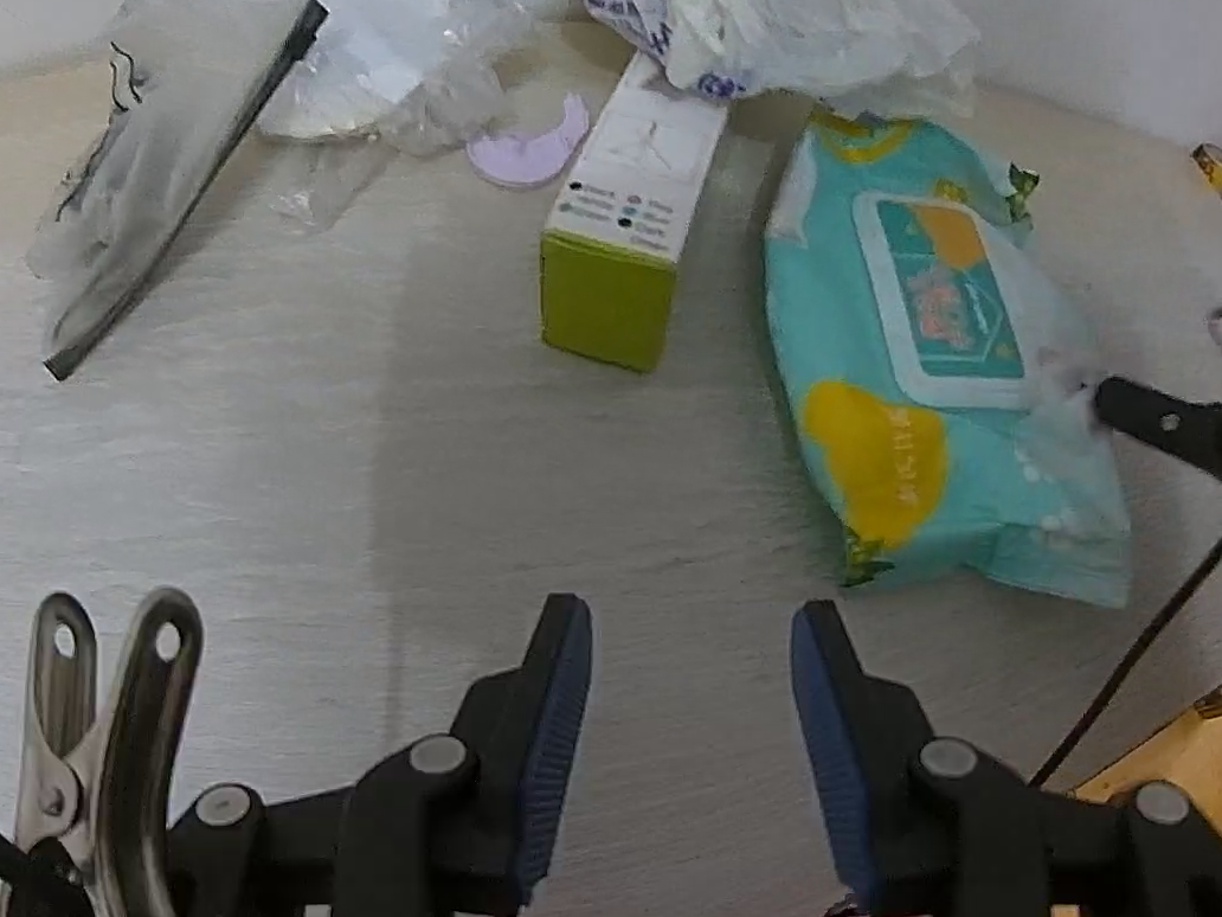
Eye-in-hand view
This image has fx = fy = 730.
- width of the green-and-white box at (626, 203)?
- The green-and-white box at (626, 203) measures 3.7 cm across.
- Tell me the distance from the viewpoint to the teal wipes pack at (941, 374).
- The distance between the lens and the teal wipes pack at (941, 374) is 22.1 cm.
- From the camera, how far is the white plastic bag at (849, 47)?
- Along the camera's viewing axis, the white plastic bag at (849, 47) is 23.3 cm out.
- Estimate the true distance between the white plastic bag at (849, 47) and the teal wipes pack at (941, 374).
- A string stretched from the white plastic bag at (849, 47) to the teal wipes pack at (941, 374) would measure 12.3 cm.
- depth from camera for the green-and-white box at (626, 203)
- The range from the camera to the green-and-white box at (626, 203) is 19.6 cm.
